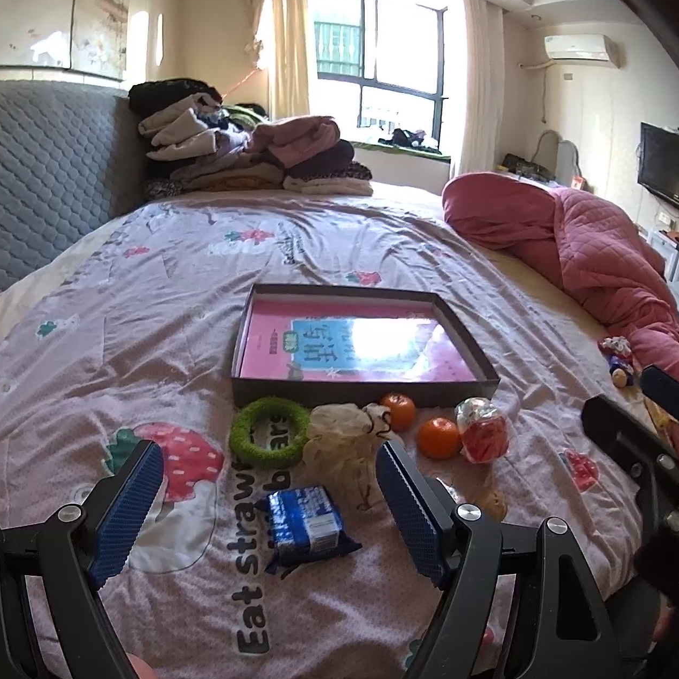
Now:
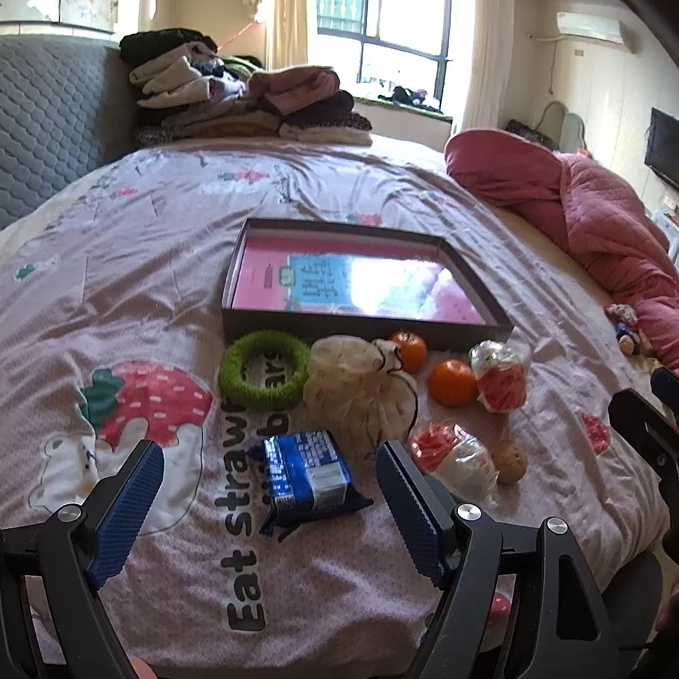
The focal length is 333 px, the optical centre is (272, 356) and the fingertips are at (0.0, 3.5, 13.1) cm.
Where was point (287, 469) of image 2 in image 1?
[288, 519]
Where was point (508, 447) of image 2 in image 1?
[489, 494]
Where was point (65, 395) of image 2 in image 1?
[92, 451]
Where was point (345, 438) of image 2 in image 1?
[338, 492]
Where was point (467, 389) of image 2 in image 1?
[452, 443]
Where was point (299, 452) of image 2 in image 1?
[299, 505]
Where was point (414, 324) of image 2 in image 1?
[405, 385]
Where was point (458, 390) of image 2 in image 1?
[443, 445]
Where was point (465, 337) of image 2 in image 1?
[454, 393]
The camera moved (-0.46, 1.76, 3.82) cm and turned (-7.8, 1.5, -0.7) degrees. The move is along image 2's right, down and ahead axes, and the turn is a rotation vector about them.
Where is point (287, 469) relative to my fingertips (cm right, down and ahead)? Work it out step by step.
Same point in image 1: (288, 519)
Lens distortion: too large to triangulate
Depth ≈ 19.2 cm
Right of the camera ≈ 0.9 cm
Down from the camera ≈ 6.8 cm
Offset = (right, down, depth) − fingertips = (0.9, 6.8, 19.2) − (0.0, 3.5, 13.1) = (0.9, 3.3, 6.1) cm
Between the fingers? no
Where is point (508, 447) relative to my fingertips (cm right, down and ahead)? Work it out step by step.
Same point in image 1: (489, 494)
Lens distortion: large, but it mostly cancels out here
With the camera's turn undone = (489, 494) rotated by (7.8, -1.5, 0.7) degrees = (466, 444)
Parallax in x = 466 − 508 = -42 px
Pixels from centre = 466 − 272 = 194 px
Depth = (focal length × move right − pixels from centre × move ahead) / parallax = (333 × (-0.46) − 194 × 3.82) / (-42) = (-153.18 − 741.08) / (-42) = -894.26 / (-42) = 21.3 cm
Right of the camera ≈ 19.1 cm
Down from the camera ≈ 7.4 cm
Offset = (right, down, depth) − fingertips = (19.1, 7.4, 21.3) − (0.0, 3.5, 13.1) = (19.1, 3.9, 8.2) cm
Between the fingers? no
